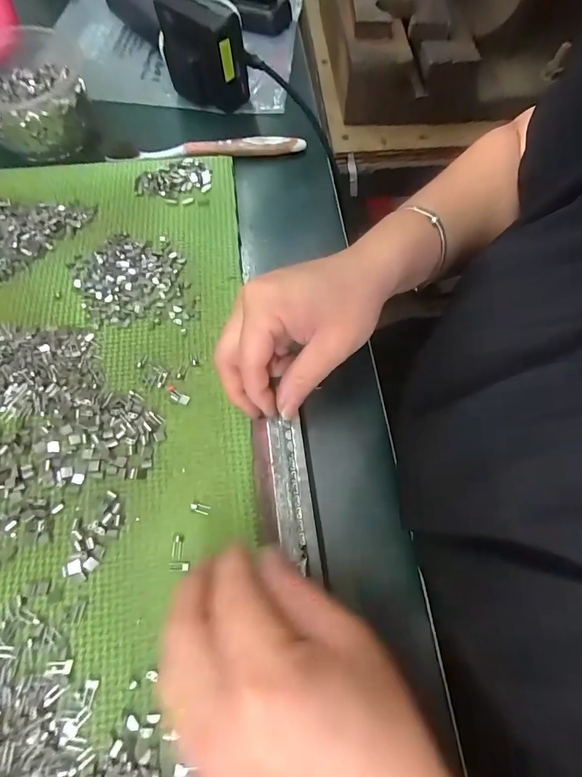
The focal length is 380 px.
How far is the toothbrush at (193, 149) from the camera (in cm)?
35.4
